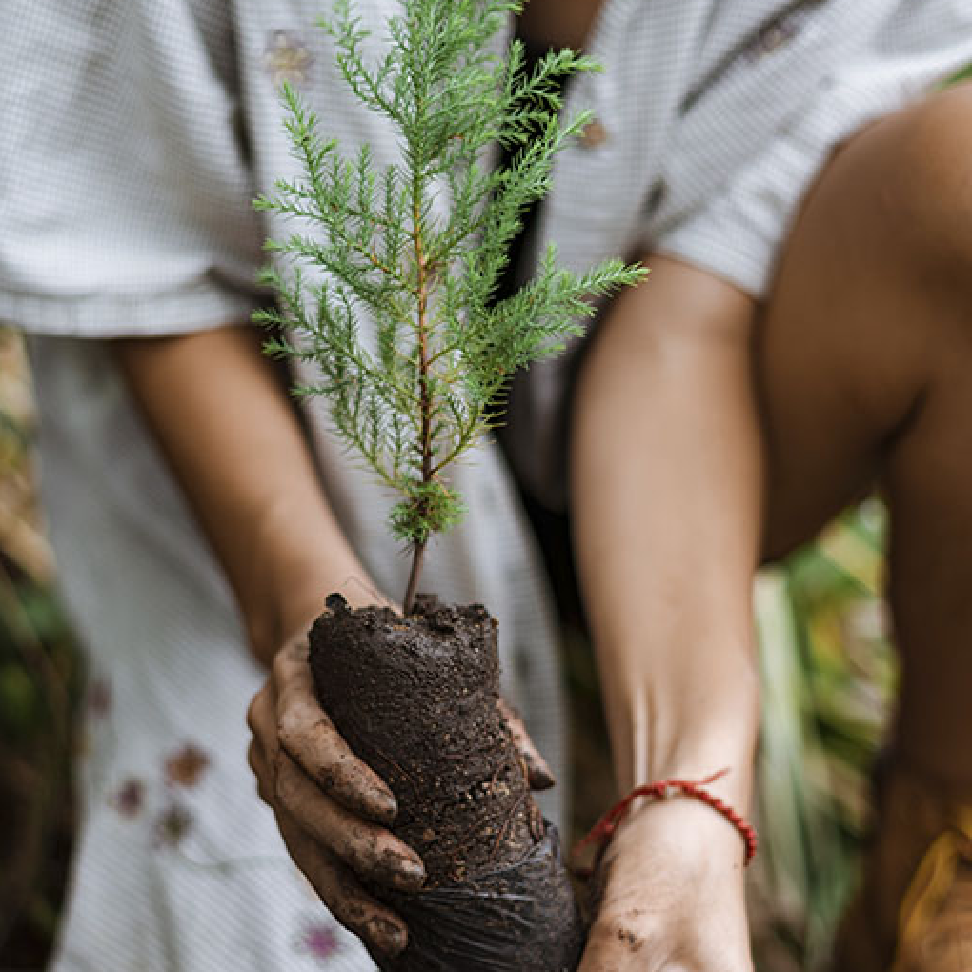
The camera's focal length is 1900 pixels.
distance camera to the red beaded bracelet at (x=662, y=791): 680mm
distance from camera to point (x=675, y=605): 744mm
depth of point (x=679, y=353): 798mm
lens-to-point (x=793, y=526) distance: 869mm
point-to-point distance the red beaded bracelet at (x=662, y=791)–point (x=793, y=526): 223mm
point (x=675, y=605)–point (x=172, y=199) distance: 263mm
